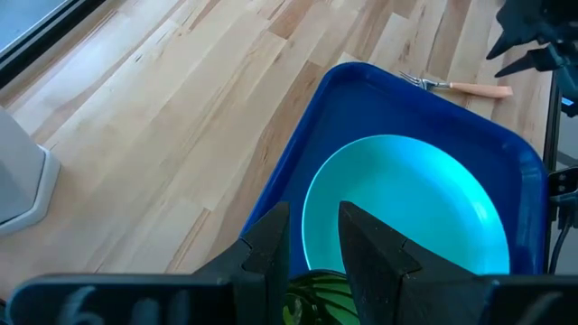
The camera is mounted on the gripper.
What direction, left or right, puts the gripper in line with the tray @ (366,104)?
From what I can see, right.
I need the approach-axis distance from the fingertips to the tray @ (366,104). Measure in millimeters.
362 mm ahead.
